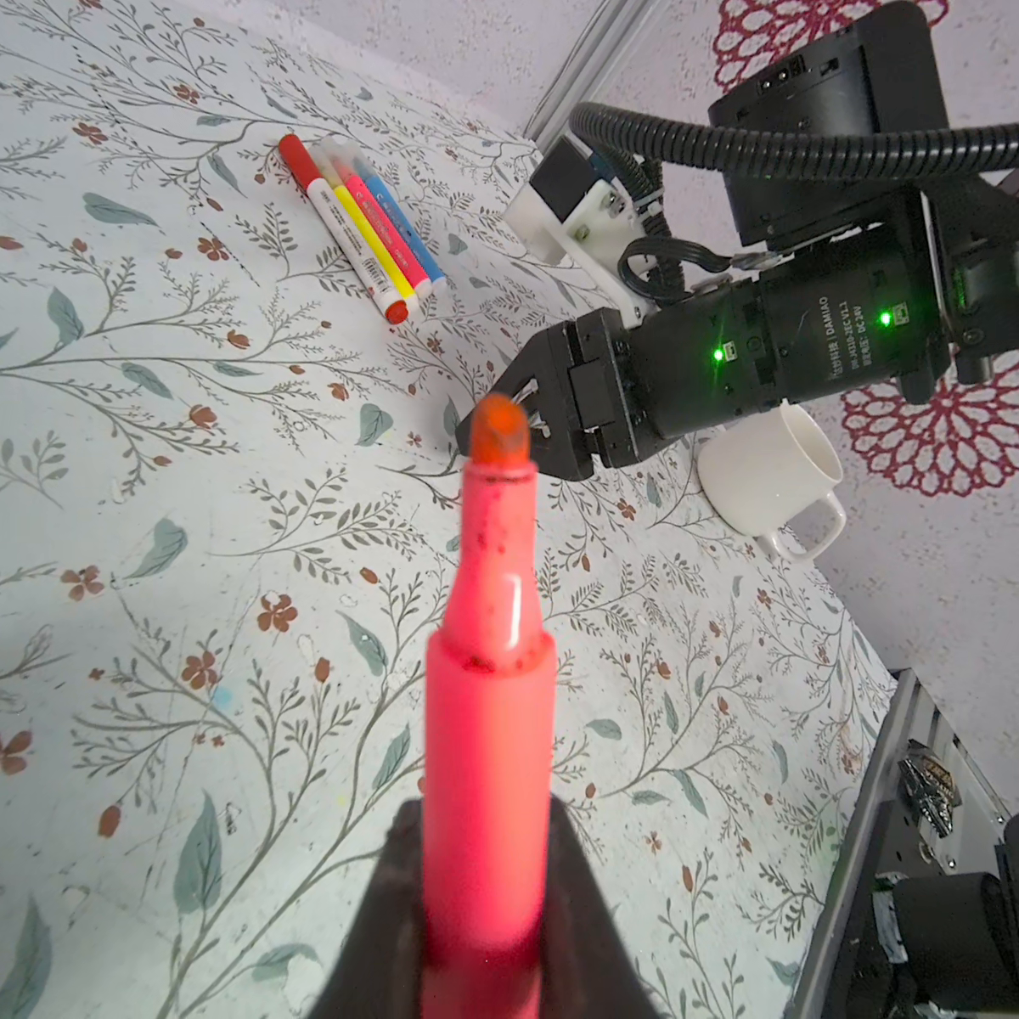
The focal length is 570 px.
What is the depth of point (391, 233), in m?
0.41
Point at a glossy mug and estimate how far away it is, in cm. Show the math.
Location: (768, 469)
Edge pixels: (729, 525), (830, 444)
Size in pixels = √((830 − 729)² + (525 − 444)²) = 129 px
Physical size ≈ 11.3 cm
Distance from the camera = focal length × physical size / size in pixels = 570 × 11.3 / 129 = 49.9 cm
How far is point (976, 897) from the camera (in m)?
0.33
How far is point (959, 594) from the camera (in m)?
0.57
